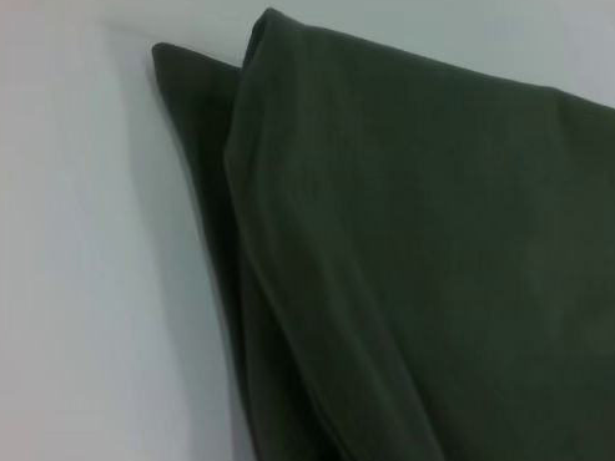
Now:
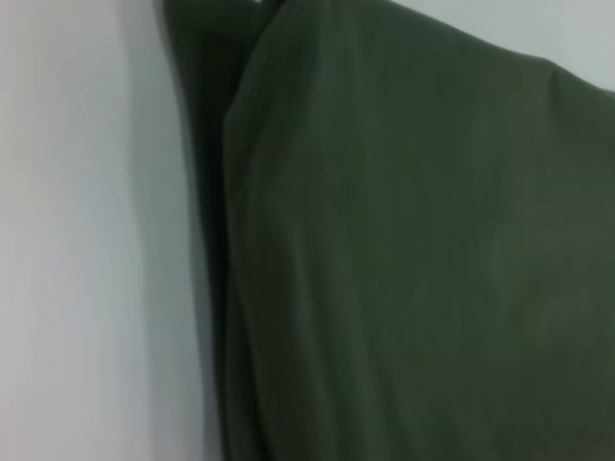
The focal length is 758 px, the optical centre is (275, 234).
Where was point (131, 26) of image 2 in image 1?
[182, 364]
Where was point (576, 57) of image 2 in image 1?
out of view
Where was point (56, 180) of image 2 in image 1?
out of view
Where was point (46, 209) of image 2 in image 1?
out of view
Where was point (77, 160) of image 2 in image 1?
out of view
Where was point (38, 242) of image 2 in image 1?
out of view
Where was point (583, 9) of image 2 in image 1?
out of view
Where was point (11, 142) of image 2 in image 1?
out of view
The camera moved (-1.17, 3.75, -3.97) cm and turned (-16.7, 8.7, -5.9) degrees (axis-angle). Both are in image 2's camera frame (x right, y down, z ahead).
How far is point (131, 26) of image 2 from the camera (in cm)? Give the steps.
Same point in image 1: (182, 364)
Lens distortion: small
Without the rotation = (182, 364) rotated by (16.7, -8.7, 5.9) degrees = (60, 125)
Disparity in y = 125 - 26 = 99 px
Pixels from centre = 125 - 234 = -109 px
Depth = (focal length × move down - pixels from centre × move ahead) / disparity = (758 × 3.75 - (-109) × (-3.97)) / 99 = (2842.5 - 432.73) / 99 = 2409.77 / 99 = 24.3 cm
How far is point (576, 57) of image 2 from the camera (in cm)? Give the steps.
Same point in image 1: out of view, so can't triangulate
Estimated depth ≈ 43.7 cm
